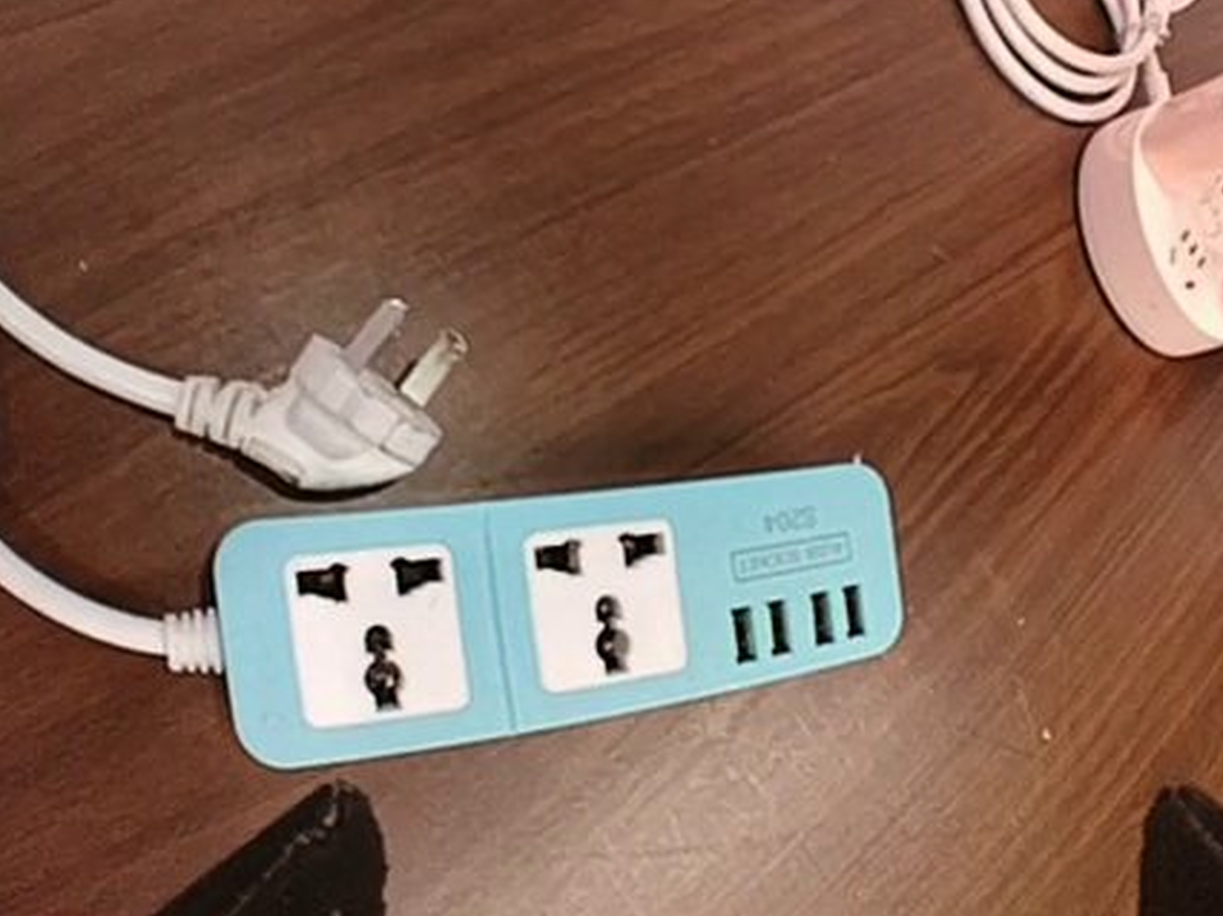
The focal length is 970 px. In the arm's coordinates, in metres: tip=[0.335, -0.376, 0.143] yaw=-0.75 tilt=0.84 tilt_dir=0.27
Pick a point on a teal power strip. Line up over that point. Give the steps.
Teal power strip: pixel (538, 613)
Spot straight below the gripper: (501, 726)
Offset right in the picture ≈ 0.007 m
Offset up in the picture ≈ 0.023 m
Picture right, in the arm's axes = (cos(yaw), sin(yaw)) = (cos(-0.75), sin(-0.75)) = (0.732, -0.682)
Picture up, in the arm's axes = (-sin(yaw), cos(yaw)) = (0.682, 0.732)
Move = offset right · picture right + offset up · picture up = 0.007 · (0.732, -0.682) + 0.023 · (0.682, 0.732) = (0.021, 0.012) m
Goal = tip + move = (0.335, -0.376) + (0.021, 0.012) = (0.356, -0.364) m
Length of the move = √(0.021² + 0.012²) = 0.024 m
Lined up to begin with (within 0.02 m)? 0.024 ≥ 0.02, so no
